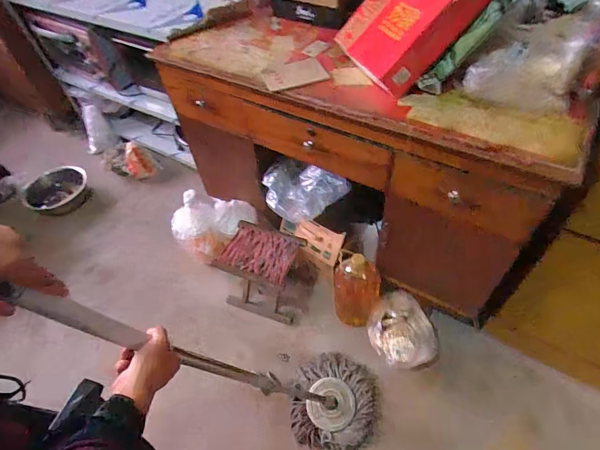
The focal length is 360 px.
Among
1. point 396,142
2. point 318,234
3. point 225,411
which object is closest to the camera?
point 396,142

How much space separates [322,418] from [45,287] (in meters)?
0.969

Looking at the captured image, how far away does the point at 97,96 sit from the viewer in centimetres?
201.6

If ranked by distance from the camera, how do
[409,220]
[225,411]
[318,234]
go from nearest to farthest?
[409,220]
[225,411]
[318,234]

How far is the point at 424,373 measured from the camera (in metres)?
1.223

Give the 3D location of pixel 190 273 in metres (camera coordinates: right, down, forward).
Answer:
(-0.495, 0.219, 1.640)

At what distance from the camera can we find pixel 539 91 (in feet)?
2.659

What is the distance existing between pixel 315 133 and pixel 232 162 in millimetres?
526

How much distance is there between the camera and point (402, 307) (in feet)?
4.205

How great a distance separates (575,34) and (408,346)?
95.5cm

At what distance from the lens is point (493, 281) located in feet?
3.485

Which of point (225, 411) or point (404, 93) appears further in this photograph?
point (225, 411)

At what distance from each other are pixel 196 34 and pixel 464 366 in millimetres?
1467

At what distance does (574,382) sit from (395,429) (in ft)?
1.855

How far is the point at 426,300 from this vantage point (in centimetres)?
124.8

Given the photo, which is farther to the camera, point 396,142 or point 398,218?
point 398,218

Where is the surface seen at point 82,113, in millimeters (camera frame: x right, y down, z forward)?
(-1296, -664, 2166)

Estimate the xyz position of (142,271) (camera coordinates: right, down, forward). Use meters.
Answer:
(-0.719, 0.213, 1.652)

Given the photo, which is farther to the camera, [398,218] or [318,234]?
[318,234]

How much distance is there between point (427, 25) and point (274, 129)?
509mm

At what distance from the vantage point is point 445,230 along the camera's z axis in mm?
1008

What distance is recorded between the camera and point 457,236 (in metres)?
1.001

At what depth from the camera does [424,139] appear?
83.1 centimetres
